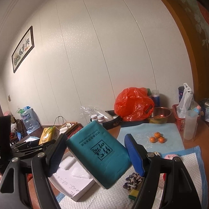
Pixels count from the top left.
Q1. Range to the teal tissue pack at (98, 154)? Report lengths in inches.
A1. 4 in

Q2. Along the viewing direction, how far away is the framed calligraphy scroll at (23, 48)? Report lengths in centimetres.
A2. 115 cm

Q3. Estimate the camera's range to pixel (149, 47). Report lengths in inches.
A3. 26 in

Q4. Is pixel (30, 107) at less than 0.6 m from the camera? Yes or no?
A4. no

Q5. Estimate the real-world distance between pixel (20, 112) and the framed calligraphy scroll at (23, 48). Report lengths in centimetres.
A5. 122 cm

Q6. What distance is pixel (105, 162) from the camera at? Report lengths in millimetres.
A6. 92 mm

